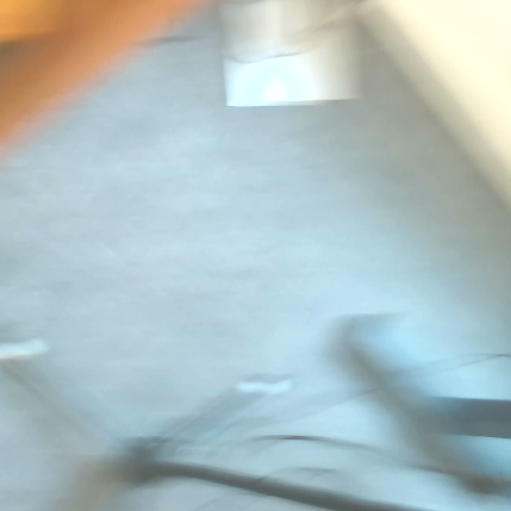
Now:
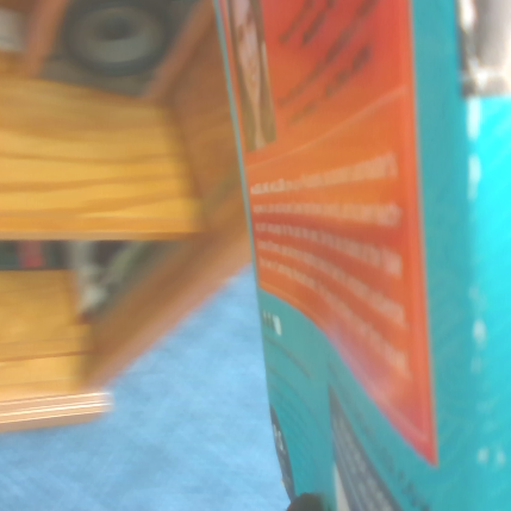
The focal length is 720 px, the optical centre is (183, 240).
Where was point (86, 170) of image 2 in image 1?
out of view
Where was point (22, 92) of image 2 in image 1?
out of view
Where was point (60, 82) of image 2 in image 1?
out of view
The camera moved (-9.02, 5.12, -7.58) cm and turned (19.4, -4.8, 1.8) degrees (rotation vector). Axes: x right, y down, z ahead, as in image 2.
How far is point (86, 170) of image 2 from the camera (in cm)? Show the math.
Same point in image 1: out of view, so can't triangulate
Depth ~ 71.0 cm
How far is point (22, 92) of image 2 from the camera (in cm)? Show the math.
Same point in image 1: out of view, so can't triangulate
Depth ~ 71.9 cm
